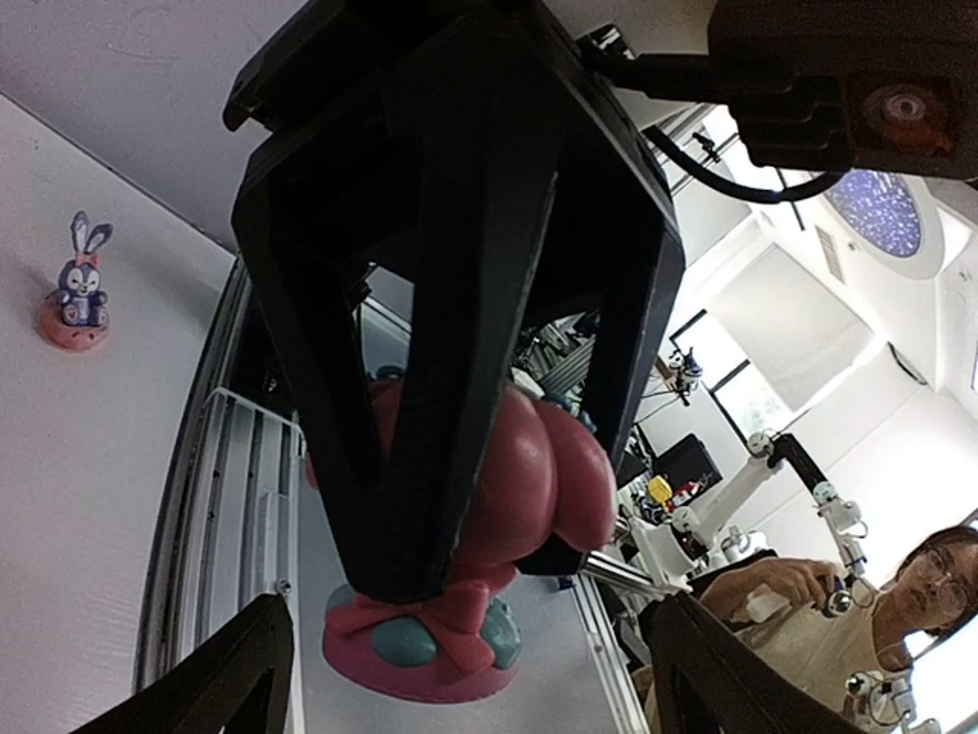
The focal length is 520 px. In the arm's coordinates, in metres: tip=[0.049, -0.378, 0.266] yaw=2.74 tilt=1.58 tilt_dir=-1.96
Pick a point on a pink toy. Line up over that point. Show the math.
Pink toy: at (446, 649)
Where the gripper would land: (472, 626)
Offset right in the image ≈ -0.014 m
Offset up in the image ≈ -0.016 m
Image right, in the arm's axes = (cos(yaw), sin(yaw)) = (cos(2.74), sin(2.74)) = (-0.920, 0.391)
Image up, in the arm's axes = (-sin(yaw), cos(yaw)) = (-0.391, -0.920)
Move = offset right * image right + offset up * image up = -0.014 * (-0.920, 0.391) + (-0.016) * (-0.391, -0.920) = (0.019, 0.009) m
Goal = tip + move = (0.049, -0.378) + (0.019, 0.009) = (0.068, -0.369) m
Distance to move = sqrt(0.019^2 + 0.009^2) = 0.021 m
Lined up to begin with (within 0.02 m)? 0.021 >= 0.02, so no
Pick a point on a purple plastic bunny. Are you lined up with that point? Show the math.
Purple plastic bunny: at (80, 294)
Where the gripper would land: (472, 626)
Offset right in the image ≈ -0.218 m
Offset up in the image ≈ 0.251 m
Image right, in the arm's axes = (cos(yaw), sin(yaw)) = (cos(2.74), sin(2.74)) = (-0.920, 0.391)
Image up, in the arm's axes = (-sin(yaw), cos(yaw)) = (-0.391, -0.920)
Move = offset right * image right + offset up * image up = -0.218 * (-0.920, 0.391) + 0.251 * (-0.391, -0.920) = (0.102, -0.316) m
Goal = tip + move = (0.049, -0.378) + (0.102, -0.316) = (0.151, -0.694) m
Distance to move = sqrt(0.102^2 + (-0.316)^2) = 0.332 m
Lined up (within 0.02 m)? 0.332 >= 0.02, so no
